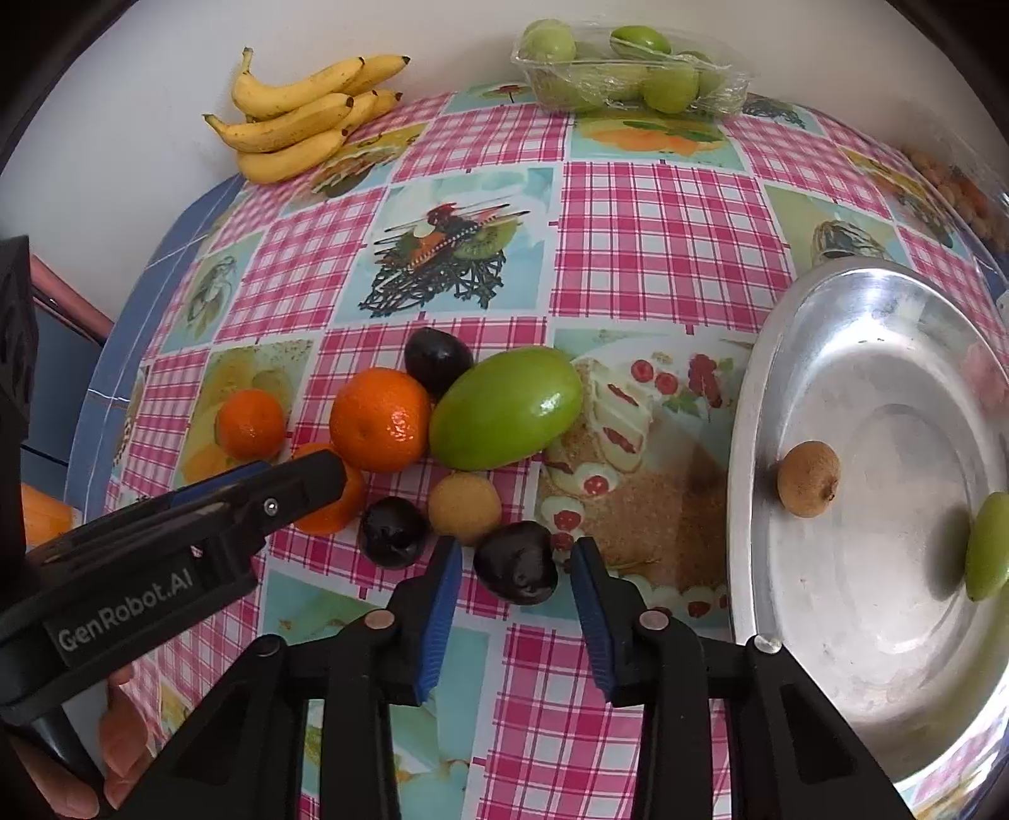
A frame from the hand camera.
**With the gripper camera fixed, should the steel tray at (820, 303) be shifted right or left to centre it horizontally?**
left

**In the image, going from the dark plum to the steel tray at (820, 303), is the direction up or down?**
up

**Is the dark plum narrow enough for the robot's fingers, which open to 10 mm? (yes/no)**
No.

